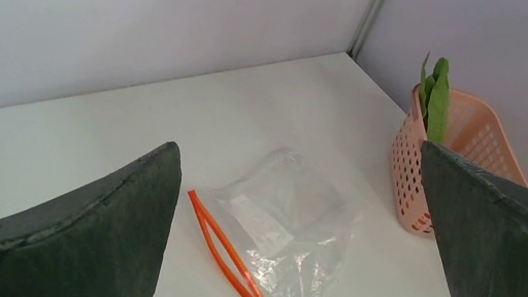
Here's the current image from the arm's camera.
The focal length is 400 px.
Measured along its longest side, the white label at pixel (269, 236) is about 11 centimetres.
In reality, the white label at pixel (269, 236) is 4 centimetres wide.
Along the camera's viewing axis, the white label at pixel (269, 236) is 59 centimetres out.
